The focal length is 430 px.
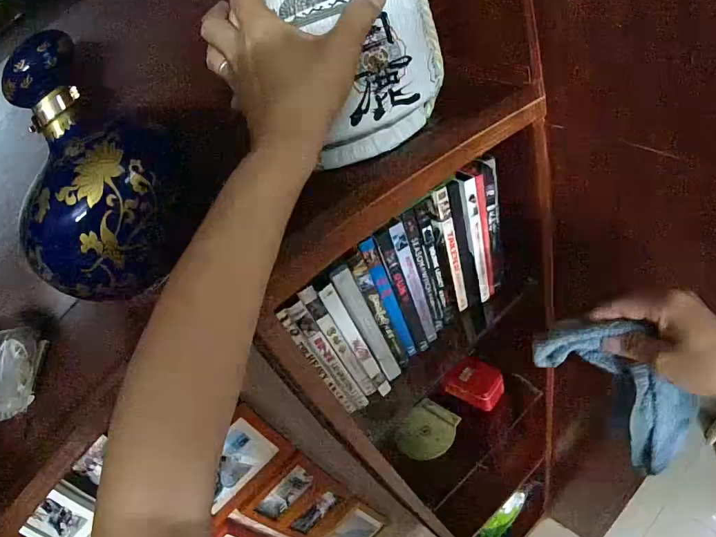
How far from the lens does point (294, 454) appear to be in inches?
25.81

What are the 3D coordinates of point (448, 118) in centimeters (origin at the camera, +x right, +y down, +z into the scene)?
(7.9, -14.3, 37.8)

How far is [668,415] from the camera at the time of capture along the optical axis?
0.871 feet

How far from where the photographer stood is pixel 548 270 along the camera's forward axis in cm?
55.0

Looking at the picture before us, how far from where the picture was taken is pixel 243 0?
0.809 ft

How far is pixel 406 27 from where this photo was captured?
294 mm

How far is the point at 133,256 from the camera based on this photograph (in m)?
0.27

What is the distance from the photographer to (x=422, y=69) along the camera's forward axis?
32.0 centimetres

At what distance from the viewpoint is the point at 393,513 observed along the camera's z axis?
38.01 inches

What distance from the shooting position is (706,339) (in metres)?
0.22
